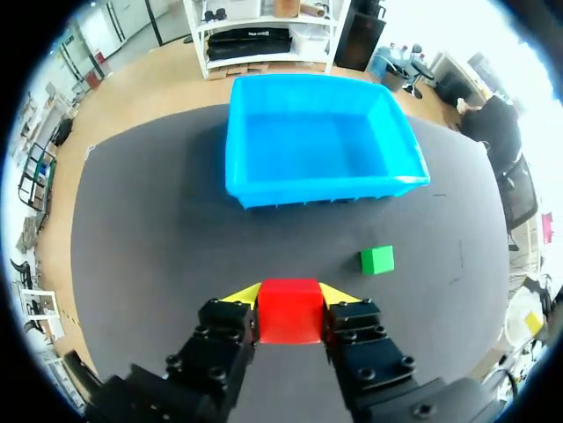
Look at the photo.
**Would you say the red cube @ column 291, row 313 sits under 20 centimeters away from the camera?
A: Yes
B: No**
A

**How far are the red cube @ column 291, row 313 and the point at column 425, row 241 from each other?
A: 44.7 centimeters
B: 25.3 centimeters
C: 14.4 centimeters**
B

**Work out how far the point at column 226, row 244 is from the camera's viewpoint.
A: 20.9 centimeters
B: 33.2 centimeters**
A

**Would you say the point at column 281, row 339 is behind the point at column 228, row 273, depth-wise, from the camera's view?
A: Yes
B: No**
B

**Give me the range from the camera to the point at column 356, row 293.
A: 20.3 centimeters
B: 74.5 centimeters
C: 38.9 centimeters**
A

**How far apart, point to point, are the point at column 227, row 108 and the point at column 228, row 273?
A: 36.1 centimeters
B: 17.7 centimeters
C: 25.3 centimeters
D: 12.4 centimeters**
C

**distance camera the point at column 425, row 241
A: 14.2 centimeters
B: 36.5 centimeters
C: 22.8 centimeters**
C

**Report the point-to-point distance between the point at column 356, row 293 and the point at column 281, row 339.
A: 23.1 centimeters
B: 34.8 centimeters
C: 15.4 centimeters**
C

